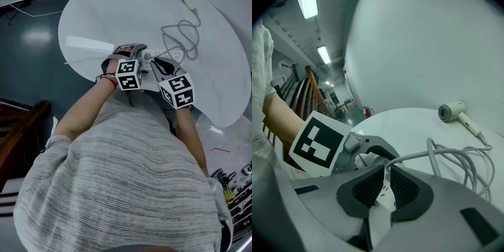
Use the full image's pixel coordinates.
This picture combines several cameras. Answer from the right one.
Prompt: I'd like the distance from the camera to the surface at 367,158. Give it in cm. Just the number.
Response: 22.6

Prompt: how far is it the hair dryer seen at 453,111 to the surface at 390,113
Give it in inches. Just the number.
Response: 13.0

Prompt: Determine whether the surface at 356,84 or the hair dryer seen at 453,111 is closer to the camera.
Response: hair dryer seen at 453,111

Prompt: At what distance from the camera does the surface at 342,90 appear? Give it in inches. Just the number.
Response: 157.0

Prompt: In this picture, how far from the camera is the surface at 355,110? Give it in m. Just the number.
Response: 3.703

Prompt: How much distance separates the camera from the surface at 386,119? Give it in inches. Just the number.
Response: 16.4

